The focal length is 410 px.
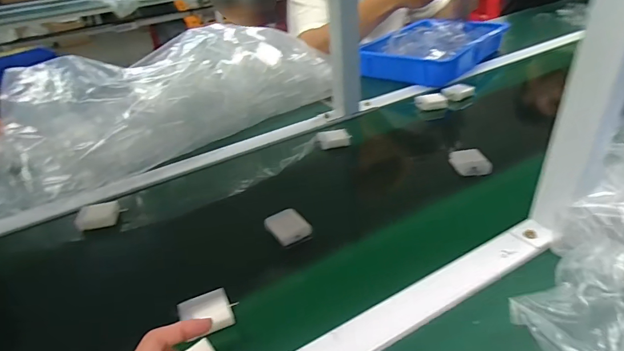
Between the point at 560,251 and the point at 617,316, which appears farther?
the point at 560,251

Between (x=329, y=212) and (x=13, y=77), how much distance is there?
1.991 feet

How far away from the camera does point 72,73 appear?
2.276 ft

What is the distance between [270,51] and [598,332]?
671mm

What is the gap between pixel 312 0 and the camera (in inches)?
42.19

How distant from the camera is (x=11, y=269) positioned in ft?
2.429

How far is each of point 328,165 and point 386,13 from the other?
14.11 inches

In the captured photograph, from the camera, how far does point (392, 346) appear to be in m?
0.365

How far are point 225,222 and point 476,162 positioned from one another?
434 millimetres

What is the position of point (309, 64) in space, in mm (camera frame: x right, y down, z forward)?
(-7, -219, 822)

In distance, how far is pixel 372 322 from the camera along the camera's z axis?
39.4 centimetres

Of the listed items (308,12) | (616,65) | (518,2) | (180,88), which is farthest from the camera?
(518,2)

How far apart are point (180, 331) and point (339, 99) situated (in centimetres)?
57.4

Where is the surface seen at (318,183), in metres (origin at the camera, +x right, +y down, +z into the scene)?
(0.012, 0.018, 0.855)

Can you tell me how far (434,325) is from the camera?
37.8 centimetres

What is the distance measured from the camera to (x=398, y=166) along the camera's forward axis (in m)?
1.357

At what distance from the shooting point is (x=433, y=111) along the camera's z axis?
0.817 metres

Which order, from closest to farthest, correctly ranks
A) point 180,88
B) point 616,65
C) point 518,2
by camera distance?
point 616,65 → point 180,88 → point 518,2

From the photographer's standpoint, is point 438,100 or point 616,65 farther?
point 438,100

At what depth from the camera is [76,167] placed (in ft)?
2.163

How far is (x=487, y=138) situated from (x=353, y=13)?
596 mm

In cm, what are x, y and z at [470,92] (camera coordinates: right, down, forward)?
(31.5, -16.4, 83.0)
